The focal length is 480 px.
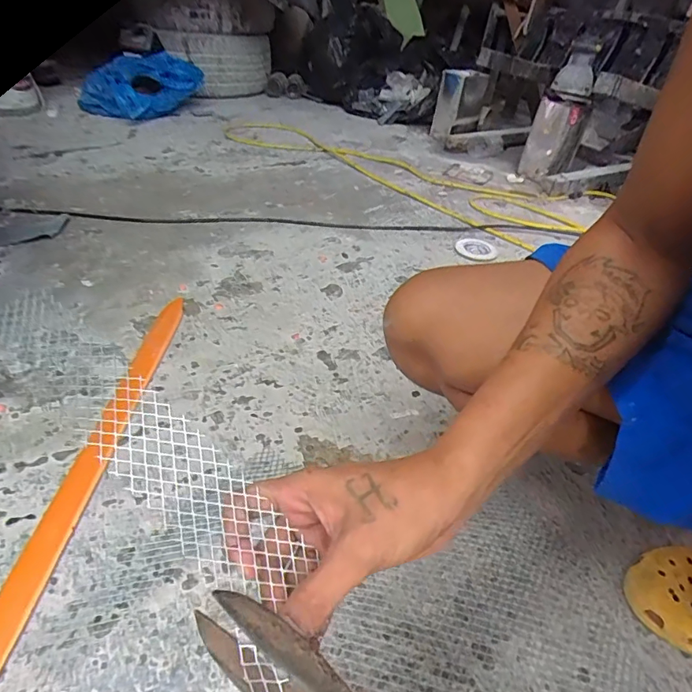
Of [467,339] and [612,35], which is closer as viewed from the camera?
[467,339]

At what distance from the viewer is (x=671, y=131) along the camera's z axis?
270 mm

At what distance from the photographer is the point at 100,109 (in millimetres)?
1435

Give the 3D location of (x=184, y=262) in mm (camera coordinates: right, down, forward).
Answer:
(-312, -160, 917)

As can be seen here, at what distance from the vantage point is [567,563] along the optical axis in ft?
1.691

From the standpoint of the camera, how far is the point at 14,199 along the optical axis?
1.027 metres

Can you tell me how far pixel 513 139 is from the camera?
1.732 metres

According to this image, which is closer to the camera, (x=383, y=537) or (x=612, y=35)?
(x=383, y=537)

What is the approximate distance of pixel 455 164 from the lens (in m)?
1.570

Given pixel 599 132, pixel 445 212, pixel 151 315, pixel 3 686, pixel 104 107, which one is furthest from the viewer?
pixel 599 132

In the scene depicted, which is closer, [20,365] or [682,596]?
[682,596]

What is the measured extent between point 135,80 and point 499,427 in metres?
1.595

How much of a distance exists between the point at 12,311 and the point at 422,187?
1057mm

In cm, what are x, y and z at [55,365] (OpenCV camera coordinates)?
(-41.1, 2.7, 67.5)

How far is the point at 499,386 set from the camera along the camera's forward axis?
0.300 meters

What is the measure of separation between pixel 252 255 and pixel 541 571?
743mm

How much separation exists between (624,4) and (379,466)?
86.26 inches

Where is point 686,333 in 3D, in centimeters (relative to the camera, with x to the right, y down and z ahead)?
(24.1, -0.9, 33.8)

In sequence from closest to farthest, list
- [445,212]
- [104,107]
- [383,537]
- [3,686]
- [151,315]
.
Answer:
[383,537], [3,686], [151,315], [445,212], [104,107]

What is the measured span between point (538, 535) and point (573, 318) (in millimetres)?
326

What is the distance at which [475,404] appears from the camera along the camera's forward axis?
29.4 cm

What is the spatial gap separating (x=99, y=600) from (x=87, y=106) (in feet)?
4.845

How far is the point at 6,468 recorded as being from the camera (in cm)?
54.6
